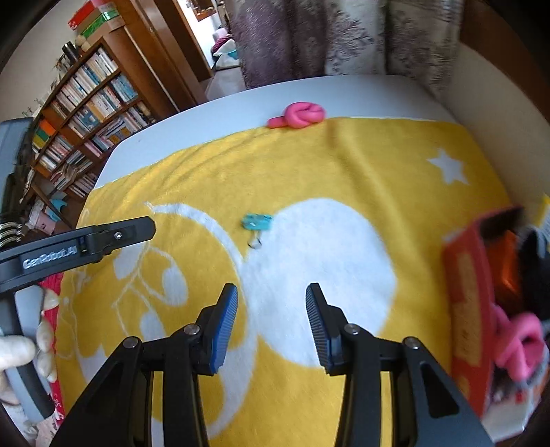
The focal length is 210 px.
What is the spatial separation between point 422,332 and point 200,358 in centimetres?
16.8

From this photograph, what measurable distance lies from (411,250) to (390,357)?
0.414 feet

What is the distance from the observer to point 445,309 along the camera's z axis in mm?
128

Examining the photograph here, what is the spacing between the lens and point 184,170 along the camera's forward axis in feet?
0.880

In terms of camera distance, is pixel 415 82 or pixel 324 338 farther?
pixel 415 82

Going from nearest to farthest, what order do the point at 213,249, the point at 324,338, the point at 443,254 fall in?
the point at 324,338, the point at 443,254, the point at 213,249

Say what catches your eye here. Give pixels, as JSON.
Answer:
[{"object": "red cardboard box container", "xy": [471, 309]}, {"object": "pale grey tabletop", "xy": [223, 113]}]

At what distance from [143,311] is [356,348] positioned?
8.78 inches

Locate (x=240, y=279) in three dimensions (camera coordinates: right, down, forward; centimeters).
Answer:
(-3.1, 4.5, 18.5)

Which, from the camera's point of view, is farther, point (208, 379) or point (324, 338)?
point (208, 379)

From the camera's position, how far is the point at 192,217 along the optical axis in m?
0.230

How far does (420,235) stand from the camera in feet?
0.526

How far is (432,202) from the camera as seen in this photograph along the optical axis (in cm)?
16.9

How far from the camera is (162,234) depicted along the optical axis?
230 mm

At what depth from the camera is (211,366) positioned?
2.49 inches

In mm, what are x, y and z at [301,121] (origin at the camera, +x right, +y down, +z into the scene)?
(34, -137, 241)

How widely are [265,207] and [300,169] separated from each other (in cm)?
5.8

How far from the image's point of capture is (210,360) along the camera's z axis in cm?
6.5
